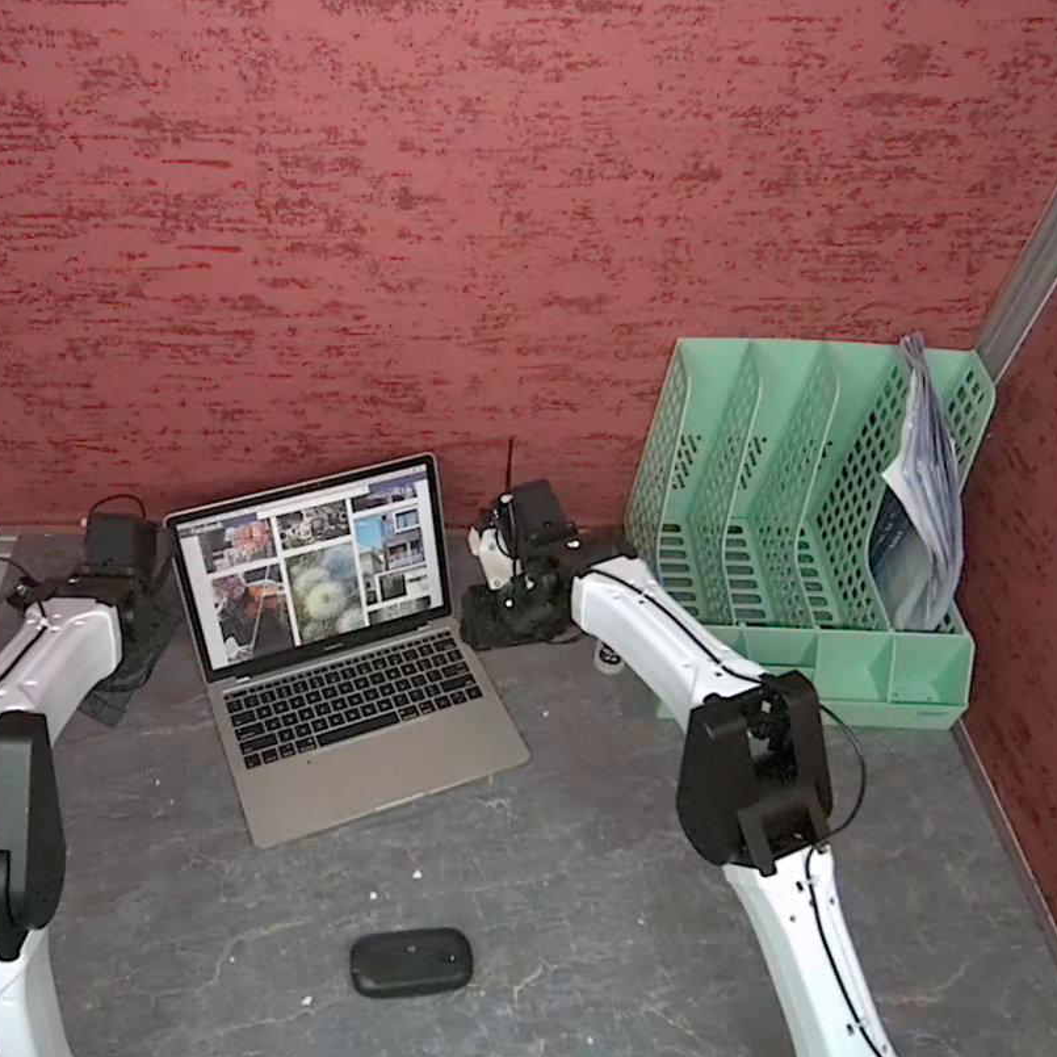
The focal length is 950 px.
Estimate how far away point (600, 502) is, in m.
1.234
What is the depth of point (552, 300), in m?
1.012
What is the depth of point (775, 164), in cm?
89.8
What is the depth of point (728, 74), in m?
0.838
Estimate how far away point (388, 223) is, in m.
0.940
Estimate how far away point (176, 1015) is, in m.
0.853
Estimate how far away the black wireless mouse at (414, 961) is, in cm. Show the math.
Physical size ≈ 11.3 cm
Opposite edges: (352, 961), (475, 961)
Apparent size = 475 - 352 = 123 px
Depth = focal length * physical size / apparent size = 950 * 11.3 / 123 = 87.3 cm
